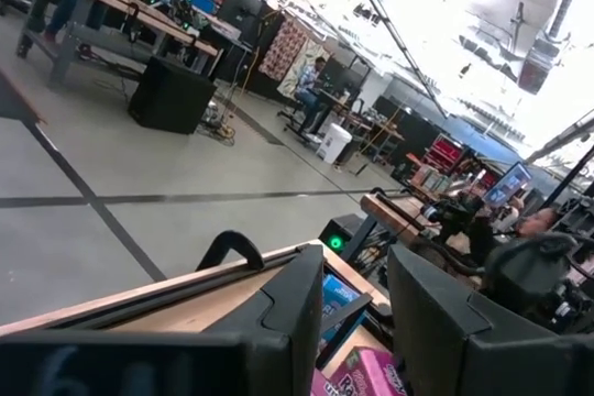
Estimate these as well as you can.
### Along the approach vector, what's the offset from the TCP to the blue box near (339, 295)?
327 mm.

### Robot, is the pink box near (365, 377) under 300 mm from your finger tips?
Yep.

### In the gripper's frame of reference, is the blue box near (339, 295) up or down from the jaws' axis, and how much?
238 mm down.

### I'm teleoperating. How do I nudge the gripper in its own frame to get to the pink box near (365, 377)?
22 mm right, 191 mm down, 138 mm forward.

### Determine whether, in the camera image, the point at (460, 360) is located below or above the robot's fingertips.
Below.

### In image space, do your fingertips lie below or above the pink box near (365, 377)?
Above.

